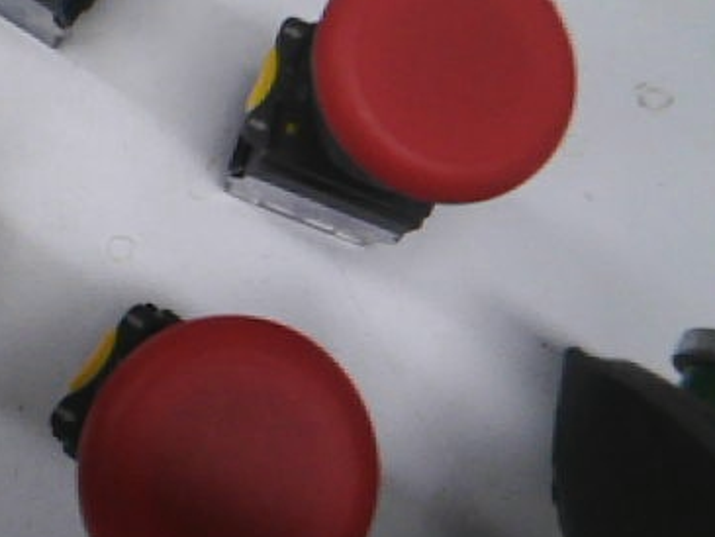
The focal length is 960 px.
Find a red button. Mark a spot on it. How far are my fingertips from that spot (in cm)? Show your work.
Where the fingertips would meet: at (237, 483), depth ~ 11.6 cm
Red button: at (228, 455), depth ~ 12.1 cm
Ahead = object depth - fingertip depth = 12.1 - 11.6 = 0.5 cm
Right of the fingertips ~ -0.1 cm
Down from the fingertips ~ -0.2 cm
Distance = sqrt(ahead**2 + right**2 + down**2) = sqrt(0.5**2 + (-0.1)**2 + (-0.2)**2) = 0.5 cm
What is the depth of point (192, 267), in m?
0.200
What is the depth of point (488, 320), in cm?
21.0
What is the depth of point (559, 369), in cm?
21.1
